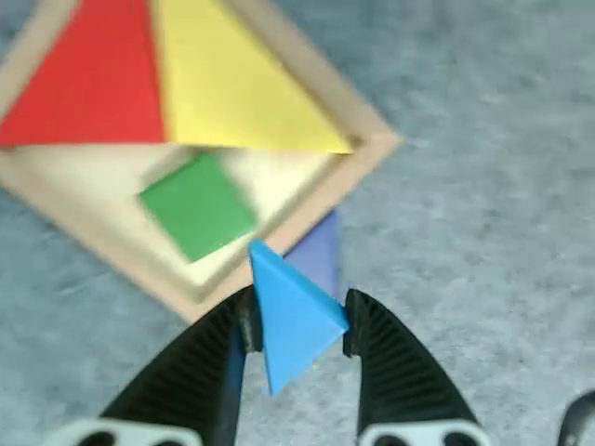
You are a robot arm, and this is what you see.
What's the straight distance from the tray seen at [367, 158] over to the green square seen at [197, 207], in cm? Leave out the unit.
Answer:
7.0
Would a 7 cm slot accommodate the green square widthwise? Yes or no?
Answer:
yes
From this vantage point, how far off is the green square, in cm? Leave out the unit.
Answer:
16.6
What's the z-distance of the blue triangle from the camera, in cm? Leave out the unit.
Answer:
11.5
